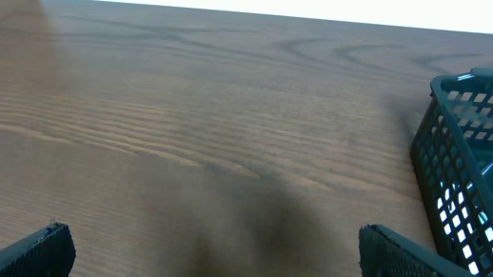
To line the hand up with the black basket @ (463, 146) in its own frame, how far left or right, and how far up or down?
Right: 19.4 centimetres, then down: 4.2 centimetres.
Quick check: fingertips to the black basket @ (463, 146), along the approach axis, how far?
13.8 centimetres.
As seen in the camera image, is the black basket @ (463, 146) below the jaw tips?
No.
